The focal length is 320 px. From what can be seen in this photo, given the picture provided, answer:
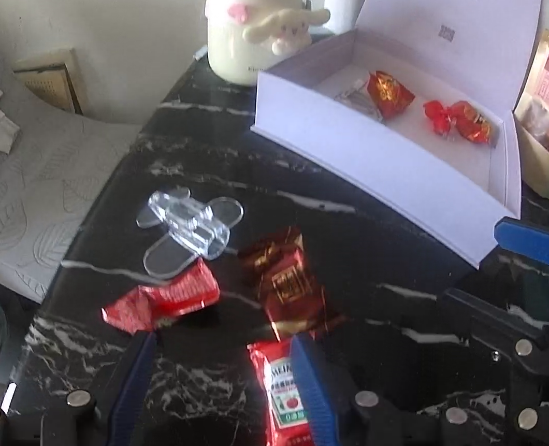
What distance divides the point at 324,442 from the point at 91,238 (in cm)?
19.2

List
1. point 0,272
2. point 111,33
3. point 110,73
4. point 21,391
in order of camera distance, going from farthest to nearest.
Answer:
point 110,73
point 111,33
point 0,272
point 21,391

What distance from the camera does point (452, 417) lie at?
2.58 inches

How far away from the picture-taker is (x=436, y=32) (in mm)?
307

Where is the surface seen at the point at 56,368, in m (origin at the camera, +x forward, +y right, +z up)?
(0.137, -0.123, -0.083)

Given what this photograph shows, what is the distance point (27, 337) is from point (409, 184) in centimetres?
27.9

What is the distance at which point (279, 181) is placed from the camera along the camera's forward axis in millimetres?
240

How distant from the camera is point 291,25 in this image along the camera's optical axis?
0.248 m

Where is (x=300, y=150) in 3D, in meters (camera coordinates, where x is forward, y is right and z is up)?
(0.259, 0.023, 0.060)

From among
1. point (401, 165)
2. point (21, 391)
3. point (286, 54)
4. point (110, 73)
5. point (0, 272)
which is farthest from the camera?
point (110, 73)

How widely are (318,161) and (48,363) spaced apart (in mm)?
241

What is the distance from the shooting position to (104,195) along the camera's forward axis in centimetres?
21.7

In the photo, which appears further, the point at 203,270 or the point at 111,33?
the point at 111,33

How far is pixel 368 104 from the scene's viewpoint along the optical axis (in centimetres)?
31.0

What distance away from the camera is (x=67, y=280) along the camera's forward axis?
171 millimetres

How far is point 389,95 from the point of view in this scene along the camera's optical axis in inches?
11.57

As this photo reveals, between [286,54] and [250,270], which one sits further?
[286,54]

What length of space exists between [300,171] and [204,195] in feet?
0.253

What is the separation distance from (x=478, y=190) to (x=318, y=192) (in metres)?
0.119

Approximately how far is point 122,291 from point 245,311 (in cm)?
7.6

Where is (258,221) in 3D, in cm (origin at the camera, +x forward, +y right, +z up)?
(21.5, -1.1, 0.1)

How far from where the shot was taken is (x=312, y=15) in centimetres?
25.6

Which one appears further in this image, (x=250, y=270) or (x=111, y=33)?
(x=111, y=33)
